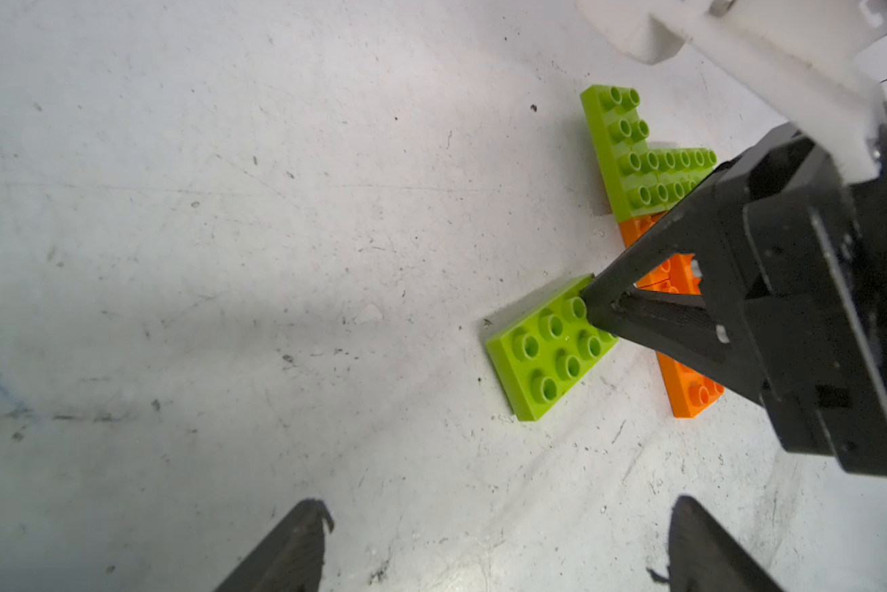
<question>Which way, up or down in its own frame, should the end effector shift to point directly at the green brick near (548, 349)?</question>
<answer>Down.</answer>
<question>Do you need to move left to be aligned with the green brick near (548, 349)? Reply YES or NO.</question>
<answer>NO.</answer>
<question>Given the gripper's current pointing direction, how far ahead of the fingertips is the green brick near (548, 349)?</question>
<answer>8 cm.</answer>
